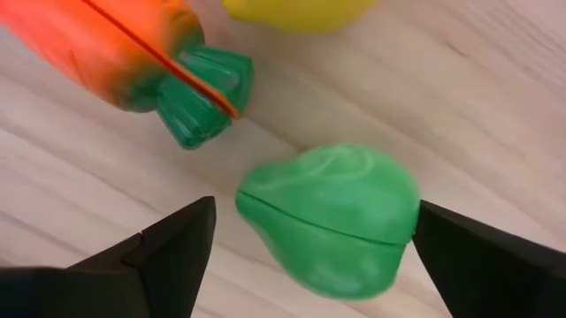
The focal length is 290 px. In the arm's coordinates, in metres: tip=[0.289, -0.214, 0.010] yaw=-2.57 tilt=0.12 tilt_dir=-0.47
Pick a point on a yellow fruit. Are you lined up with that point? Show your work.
Yellow fruit: pixel (292, 14)
Going straight down, the gripper lands at: (308, 210)
Error right in the image: about -0.006 m
Error up in the image: about 0.063 m
Image right, in the arm's axes = (cos(yaw), sin(yaw)) = (cos(-2.57), sin(-2.57)) = (-0.841, -0.541)
Image up, in the arm's axes = (-sin(yaw), cos(yaw)) = (0.541, -0.841)
Move = error right * image right + error up * image up = -0.006 * (-0.841, -0.541) + 0.063 * (0.541, -0.841) = (0.039, -0.050) m
Target = tip + move = (0.289, -0.214) + (0.039, -0.050) = (0.328, -0.264) m
Distance to move = sqrt(0.039^2 + (-0.050)^2) = 0.063 m
Lined up (within 0.02 m)? 0.063 >= 0.02, so no
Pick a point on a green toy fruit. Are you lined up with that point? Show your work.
Green toy fruit: pixel (327, 203)
Going straight down, the gripper lands at: (308, 210)
Error right in the image: about 0.004 m
Error up in the image: about 0.015 m
Image right, in the arm's axes = (cos(yaw), sin(yaw)) = (cos(-2.57), sin(-2.57)) = (-0.841, -0.541)
Image up, in the arm's axes = (-sin(yaw), cos(yaw)) = (0.541, -0.841)
Move = error right * image right + error up * image up = 0.004 * (-0.841, -0.541) + 0.015 * (0.541, -0.841) = (0.005, -0.015) m
Target = tip + move = (0.289, -0.214) + (0.005, -0.015) = (0.294, -0.229) m
Distance to move = sqrt(0.005^2 + (-0.015)^2) = 0.016 m
Lined up (within 0.02 m)? 0.016 < 0.02, so yes
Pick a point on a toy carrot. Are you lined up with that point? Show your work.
Toy carrot: pixel (125, 45)
Going straight down, the gripper lands at: (308, 210)
Error right in the image: about -0.049 m
Error up in the image: about 0.055 m
Image right, in the arm's axes = (cos(yaw), sin(yaw)) = (cos(-2.57), sin(-2.57)) = (-0.841, -0.541)
Image up, in the arm's axes = (-sin(yaw), cos(yaw)) = (0.541, -0.841)
Move = error right * image right + error up * image up = -0.049 * (-0.841, -0.541) + 0.055 * (0.541, -0.841) = (0.071, -0.020) m
Target = tip + move = (0.289, -0.214) + (0.071, -0.020) = (0.360, -0.234) m
Distance to move = sqrt(0.071^2 + (-0.020)^2) = 0.074 m
Lined up (within 0.02 m)? 0.074 >= 0.02, so no
